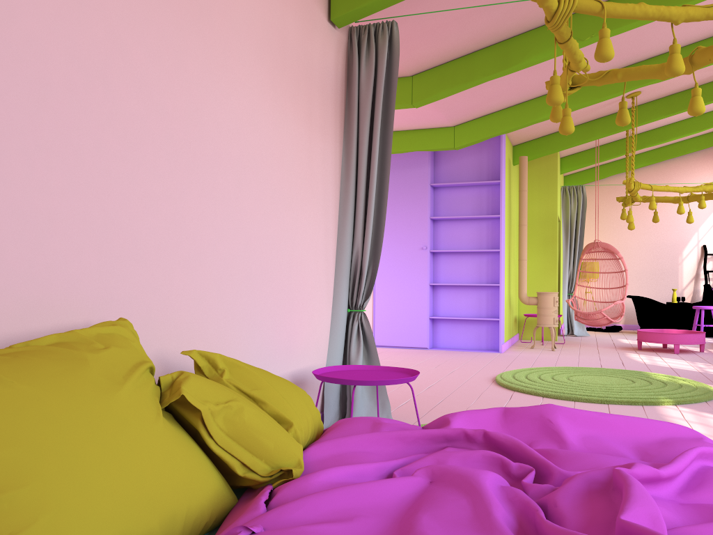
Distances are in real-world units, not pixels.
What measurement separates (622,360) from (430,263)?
9.19 feet

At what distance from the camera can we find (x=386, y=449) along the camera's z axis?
206 centimetres

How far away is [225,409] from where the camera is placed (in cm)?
187

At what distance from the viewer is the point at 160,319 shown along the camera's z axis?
2.47 metres

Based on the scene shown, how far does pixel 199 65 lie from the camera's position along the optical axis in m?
2.71

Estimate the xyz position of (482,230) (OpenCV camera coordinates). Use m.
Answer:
(1.78, -0.62, 8.71)

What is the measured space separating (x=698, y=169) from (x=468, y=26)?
30.7ft

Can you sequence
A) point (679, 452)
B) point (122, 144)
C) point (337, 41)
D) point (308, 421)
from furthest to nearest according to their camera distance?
point (337, 41) > point (308, 421) > point (122, 144) > point (679, 452)

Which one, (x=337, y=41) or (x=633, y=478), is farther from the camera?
(x=337, y=41)

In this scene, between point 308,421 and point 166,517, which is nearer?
point 166,517

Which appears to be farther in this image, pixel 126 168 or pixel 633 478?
pixel 126 168

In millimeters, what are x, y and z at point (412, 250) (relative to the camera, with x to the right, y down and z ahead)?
(799, -345, 8801)

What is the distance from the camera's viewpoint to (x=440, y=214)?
892 centimetres

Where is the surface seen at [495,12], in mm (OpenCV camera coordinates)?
(1139, -2146, 5064)

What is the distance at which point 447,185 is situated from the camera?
8.78 metres

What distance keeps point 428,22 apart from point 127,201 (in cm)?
350

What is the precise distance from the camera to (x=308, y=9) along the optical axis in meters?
3.76

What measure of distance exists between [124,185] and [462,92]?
5.15 m

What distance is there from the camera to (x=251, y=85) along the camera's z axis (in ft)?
10.3

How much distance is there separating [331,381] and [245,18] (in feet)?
6.17

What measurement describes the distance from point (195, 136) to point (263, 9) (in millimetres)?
995

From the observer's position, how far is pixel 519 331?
10.4 metres

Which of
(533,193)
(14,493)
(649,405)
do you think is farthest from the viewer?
(533,193)
